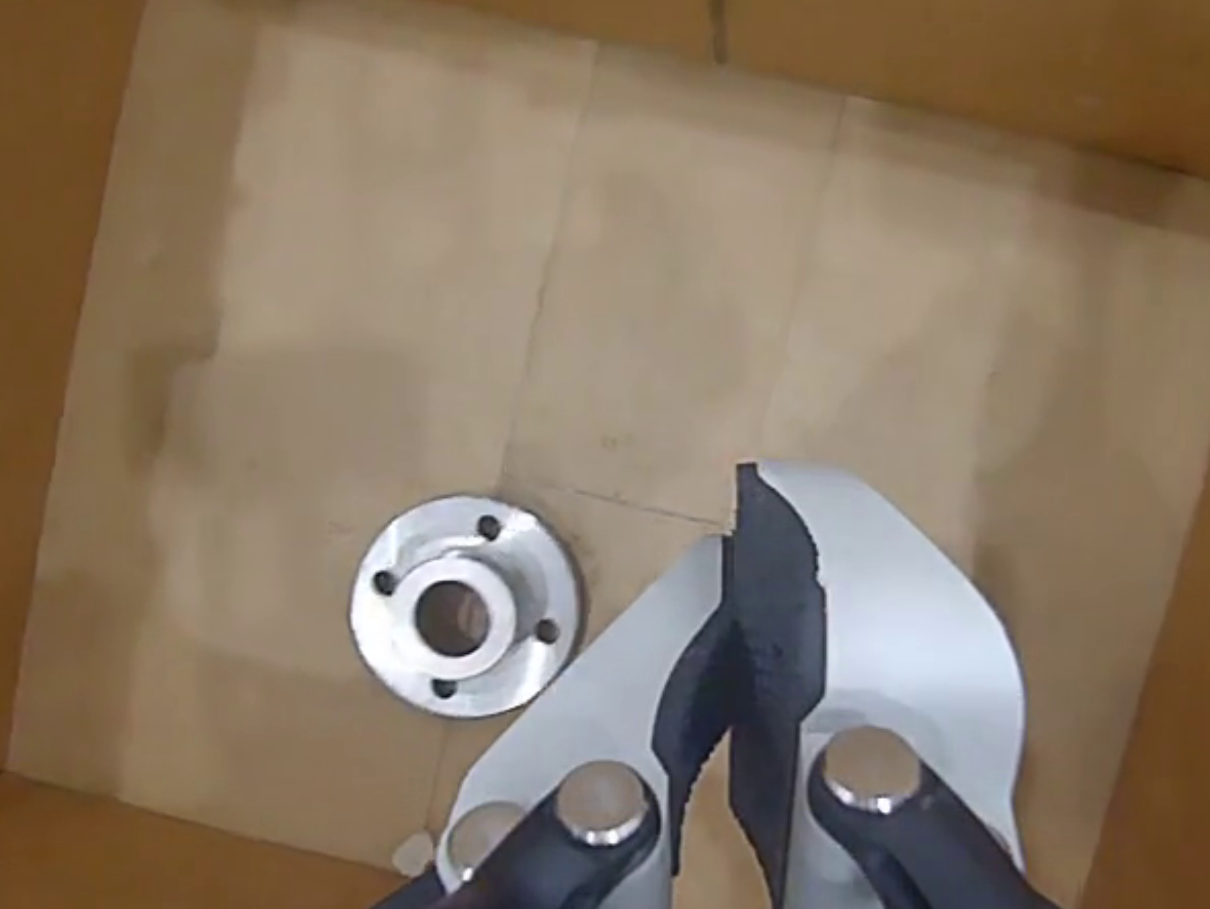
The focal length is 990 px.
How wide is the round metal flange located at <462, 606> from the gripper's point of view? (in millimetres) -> Something like 57 millimetres.
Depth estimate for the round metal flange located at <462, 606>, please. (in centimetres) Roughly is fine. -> 25 centimetres or so.
